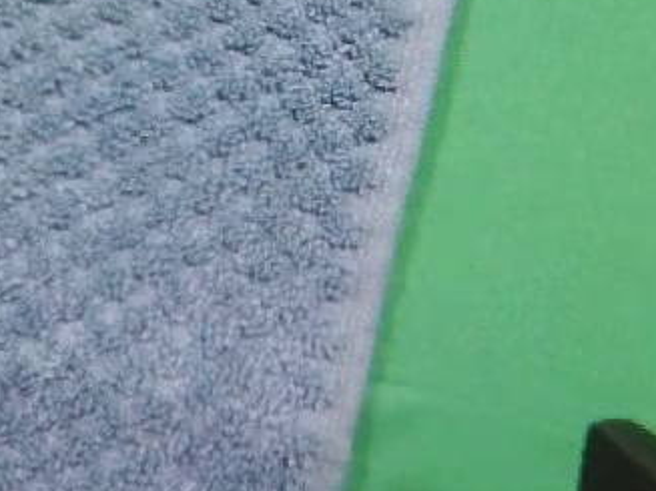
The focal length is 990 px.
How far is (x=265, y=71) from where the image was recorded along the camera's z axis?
16.7 centimetres

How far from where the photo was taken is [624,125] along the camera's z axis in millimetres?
174

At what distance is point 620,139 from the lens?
17.4 centimetres

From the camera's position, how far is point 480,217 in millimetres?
171

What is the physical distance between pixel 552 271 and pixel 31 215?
0.289 ft

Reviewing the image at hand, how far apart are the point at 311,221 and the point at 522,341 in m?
0.040

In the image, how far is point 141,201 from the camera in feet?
0.540

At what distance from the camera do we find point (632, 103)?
0.174 meters

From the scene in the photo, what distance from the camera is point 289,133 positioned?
6.58 inches

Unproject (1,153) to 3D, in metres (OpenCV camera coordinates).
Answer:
(-0.055, -0.016, 0.162)

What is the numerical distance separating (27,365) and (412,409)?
64 millimetres

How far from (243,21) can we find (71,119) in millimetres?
34

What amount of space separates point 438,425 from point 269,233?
0.139ft

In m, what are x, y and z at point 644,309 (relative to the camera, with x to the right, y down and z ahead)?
(0.052, 0.010, 0.173)

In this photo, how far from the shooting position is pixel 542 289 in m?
0.171

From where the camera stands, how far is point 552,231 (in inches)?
6.77

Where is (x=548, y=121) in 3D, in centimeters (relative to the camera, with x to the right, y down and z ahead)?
(3.7, -2.1, 17.3)

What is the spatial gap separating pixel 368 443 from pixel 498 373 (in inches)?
0.97
